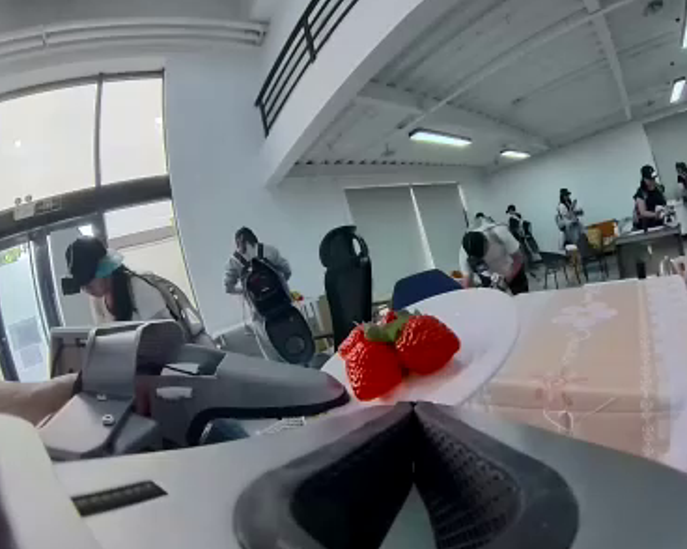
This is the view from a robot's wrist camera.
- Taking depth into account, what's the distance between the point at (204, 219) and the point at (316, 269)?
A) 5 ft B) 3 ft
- A
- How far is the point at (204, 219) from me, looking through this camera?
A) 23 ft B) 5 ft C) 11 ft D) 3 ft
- C
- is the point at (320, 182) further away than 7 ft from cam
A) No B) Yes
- B
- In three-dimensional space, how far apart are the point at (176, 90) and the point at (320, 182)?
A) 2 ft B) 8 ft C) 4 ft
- B
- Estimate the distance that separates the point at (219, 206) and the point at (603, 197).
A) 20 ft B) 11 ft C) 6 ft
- A
